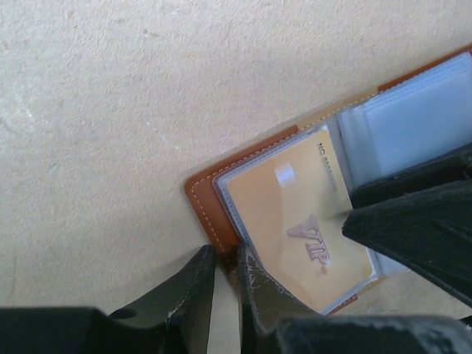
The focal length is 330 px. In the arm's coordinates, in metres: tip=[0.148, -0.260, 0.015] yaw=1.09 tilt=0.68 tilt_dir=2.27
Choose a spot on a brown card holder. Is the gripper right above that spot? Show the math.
Brown card holder: pixel (202, 195)
Going straight down, the gripper lands at: (223, 248)
Gap right in the picture ~ -0.009 m
Gap up in the picture ~ 0.026 m
Picture right, in the arm's axes = (cos(yaw), sin(yaw)) = (cos(1.09), sin(1.09)) = (0.462, 0.887)
Picture up, in the arm's axes = (-sin(yaw), cos(yaw)) = (-0.887, 0.462)
Move = gap right * picture right + gap up * picture up = -0.009 * (0.462, 0.887) + 0.026 * (-0.887, 0.462) = (-0.027, 0.004) m
Goal = tip + move = (0.148, -0.260) + (-0.027, 0.004) = (0.121, -0.256) m
Distance to move = sqrt((-0.027)**2 + 0.004**2) = 0.027 m
Lined up (within 0.02 m)? 0.027 >= 0.02, so no
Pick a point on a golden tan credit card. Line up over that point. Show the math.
Golden tan credit card: pixel (286, 199)
Going straight down, the gripper lands at: (223, 248)
Gap right in the picture ~ 0.029 m
Gap up in the picture ~ 0.022 m
Picture right, in the arm's axes = (cos(yaw), sin(yaw)) = (cos(1.09), sin(1.09)) = (0.462, 0.887)
Picture up, in the arm's axes = (-sin(yaw), cos(yaw)) = (-0.887, 0.462)
Move = gap right * picture right + gap up * picture up = 0.029 * (0.462, 0.887) + 0.022 * (-0.887, 0.462) = (-0.006, 0.036) m
Goal = tip + move = (0.148, -0.260) + (-0.006, 0.036) = (0.142, -0.224) m
Distance to move = sqrt((-0.006)**2 + 0.036**2) = 0.036 m
Lined up to begin with (within 0.02 m)? 0.036 >= 0.02, so no
